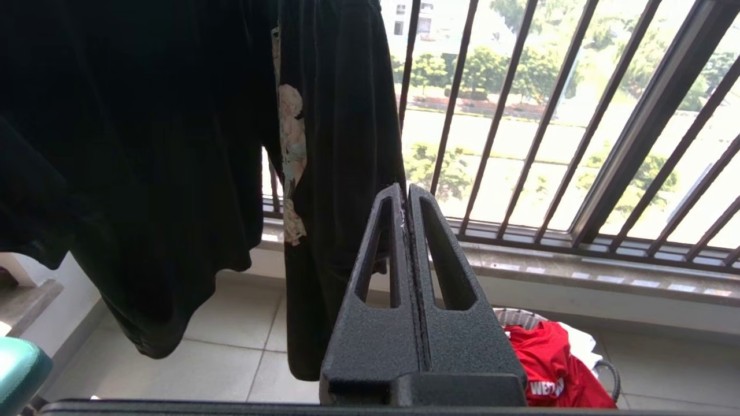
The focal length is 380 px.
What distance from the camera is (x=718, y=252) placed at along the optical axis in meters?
1.224

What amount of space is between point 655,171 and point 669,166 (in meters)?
0.036

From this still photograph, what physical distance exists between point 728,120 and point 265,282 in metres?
1.445

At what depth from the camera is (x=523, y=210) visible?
3.957 feet

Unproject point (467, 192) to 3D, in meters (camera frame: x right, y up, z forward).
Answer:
(0.307, 0.065, 1.166)

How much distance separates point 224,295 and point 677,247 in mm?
1555

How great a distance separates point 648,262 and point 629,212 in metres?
0.201

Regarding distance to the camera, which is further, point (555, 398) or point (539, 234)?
point (539, 234)

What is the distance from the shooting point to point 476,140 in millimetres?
1043

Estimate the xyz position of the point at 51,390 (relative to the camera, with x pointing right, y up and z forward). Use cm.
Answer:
(-92.5, -51.7, 108.8)

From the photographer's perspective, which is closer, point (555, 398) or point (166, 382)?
point (555, 398)

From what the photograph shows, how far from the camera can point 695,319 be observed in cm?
125.9

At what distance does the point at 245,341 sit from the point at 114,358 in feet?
1.302

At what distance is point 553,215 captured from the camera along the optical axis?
121.9cm

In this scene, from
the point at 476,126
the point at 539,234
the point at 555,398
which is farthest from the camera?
the point at 539,234

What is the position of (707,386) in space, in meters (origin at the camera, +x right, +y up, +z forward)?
(1.113, -0.570, 1.222)

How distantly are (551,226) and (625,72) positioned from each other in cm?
53.3

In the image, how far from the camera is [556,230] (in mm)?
1264

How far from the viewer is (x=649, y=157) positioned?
3.383 ft

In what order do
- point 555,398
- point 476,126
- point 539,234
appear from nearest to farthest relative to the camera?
point 555,398 < point 476,126 < point 539,234

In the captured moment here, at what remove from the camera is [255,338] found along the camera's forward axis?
124.2 cm

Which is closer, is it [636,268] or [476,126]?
[476,126]

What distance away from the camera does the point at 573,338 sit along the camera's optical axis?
92.5 centimetres
